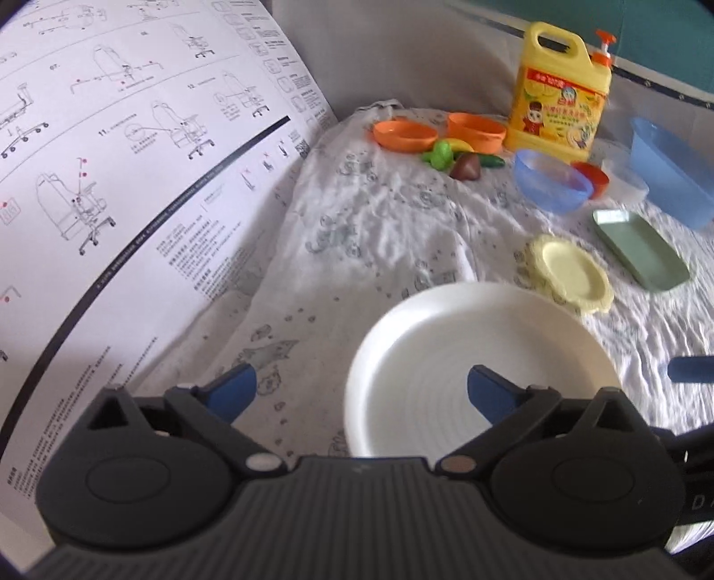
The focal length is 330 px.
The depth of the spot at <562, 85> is 353 mm.
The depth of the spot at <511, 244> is 299 mm.
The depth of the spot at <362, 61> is 547 mm.
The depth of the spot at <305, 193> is 348 mm.
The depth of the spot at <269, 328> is 237 mm.
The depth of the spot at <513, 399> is 98 mm.
